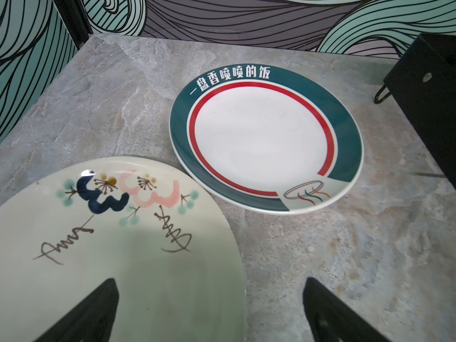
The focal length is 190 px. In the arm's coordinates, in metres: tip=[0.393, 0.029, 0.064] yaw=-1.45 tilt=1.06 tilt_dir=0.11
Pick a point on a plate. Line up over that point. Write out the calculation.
Plate: at (266, 139)
Going straight down, the gripper lands at: (209, 292)
Error right in the image ≈ 0.063 m
Error up in the image ≈ 0.137 m
Image right, in the arm's axes = (cos(yaw), sin(yaw)) = (cos(-1.45), sin(-1.45)) = (0.121, -0.993)
Image up, in the arm's axes = (-sin(yaw), cos(yaw)) = (0.993, 0.121)
Move = error right × image right + error up × image up = 0.063 × (0.121, -0.993) + 0.137 × (0.993, 0.121) = (0.144, -0.046) m
Target = tip + move = (0.393, 0.029) + (0.144, -0.046) = (0.537, -0.017) m
Distance to move = √(0.144² + (-0.046)²) = 0.151 m
Lined up already (within 0.02 m)? 0.151 ≥ 0.02, so no
